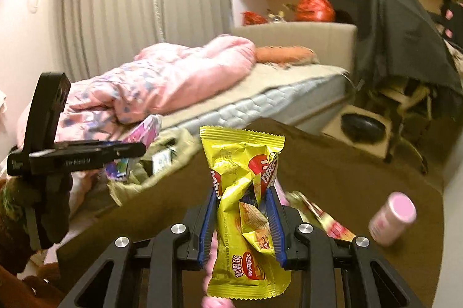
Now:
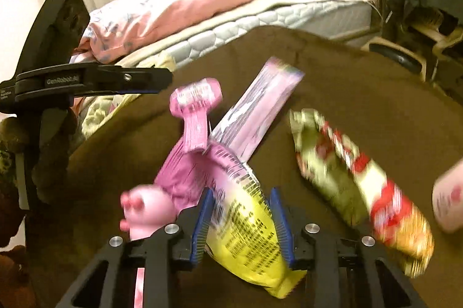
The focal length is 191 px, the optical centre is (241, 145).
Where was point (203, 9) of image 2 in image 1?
[209, 89]
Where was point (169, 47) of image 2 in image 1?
[184, 122]
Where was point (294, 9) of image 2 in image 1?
[281, 91]
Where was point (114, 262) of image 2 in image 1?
on the gripper
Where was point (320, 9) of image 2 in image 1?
[302, 89]
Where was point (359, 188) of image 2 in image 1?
[321, 223]
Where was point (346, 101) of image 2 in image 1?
[317, 180]
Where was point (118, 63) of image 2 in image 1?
[138, 127]
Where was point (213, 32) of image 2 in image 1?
[218, 113]
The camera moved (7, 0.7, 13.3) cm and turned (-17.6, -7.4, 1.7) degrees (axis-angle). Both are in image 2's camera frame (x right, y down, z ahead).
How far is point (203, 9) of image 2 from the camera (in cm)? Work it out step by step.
In image 1: (209, 89)
Lens distortion: too large to triangulate
Depth: about 46.4 cm
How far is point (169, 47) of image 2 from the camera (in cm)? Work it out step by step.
In image 1: (184, 122)
Lens distortion: too large to triangulate
Depth: about 40.7 cm
